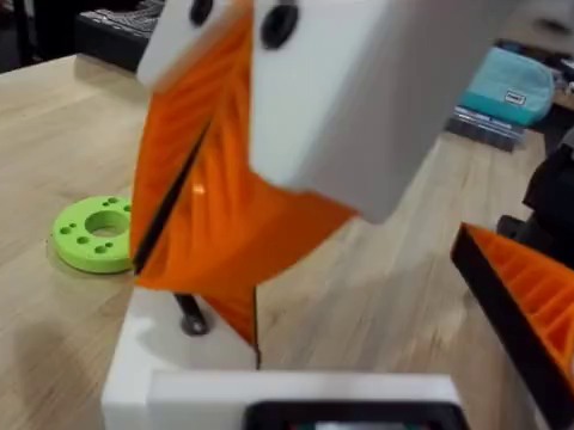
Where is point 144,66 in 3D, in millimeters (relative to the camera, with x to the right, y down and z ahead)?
(-52, -54, 156)

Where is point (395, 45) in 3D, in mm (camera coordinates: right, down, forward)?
(21, -33, 86)

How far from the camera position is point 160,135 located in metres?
0.149

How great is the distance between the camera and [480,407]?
0.338 metres

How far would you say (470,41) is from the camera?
0.323ft

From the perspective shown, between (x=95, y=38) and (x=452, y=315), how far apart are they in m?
0.665

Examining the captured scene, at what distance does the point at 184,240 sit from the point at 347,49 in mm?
67

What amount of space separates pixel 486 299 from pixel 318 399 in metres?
0.063

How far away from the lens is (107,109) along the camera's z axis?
58.7cm

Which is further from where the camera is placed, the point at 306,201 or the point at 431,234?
the point at 431,234

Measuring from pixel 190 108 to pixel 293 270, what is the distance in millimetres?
285

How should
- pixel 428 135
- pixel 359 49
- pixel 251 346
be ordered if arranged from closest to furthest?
pixel 359 49, pixel 428 135, pixel 251 346

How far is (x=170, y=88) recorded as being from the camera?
0.483ft

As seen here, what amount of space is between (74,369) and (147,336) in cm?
21.3

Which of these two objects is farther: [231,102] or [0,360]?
[0,360]

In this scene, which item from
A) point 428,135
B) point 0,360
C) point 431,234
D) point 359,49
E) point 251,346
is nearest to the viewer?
point 359,49

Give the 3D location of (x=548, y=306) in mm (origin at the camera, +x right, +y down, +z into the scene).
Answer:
(62, 22, 108)

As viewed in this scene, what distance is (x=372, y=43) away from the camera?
0.276ft

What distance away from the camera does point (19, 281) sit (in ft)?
1.085

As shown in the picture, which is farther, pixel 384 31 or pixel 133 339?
pixel 133 339

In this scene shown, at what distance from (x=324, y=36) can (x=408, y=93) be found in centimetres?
2.2

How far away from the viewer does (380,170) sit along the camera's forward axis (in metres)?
0.102

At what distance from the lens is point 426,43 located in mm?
91
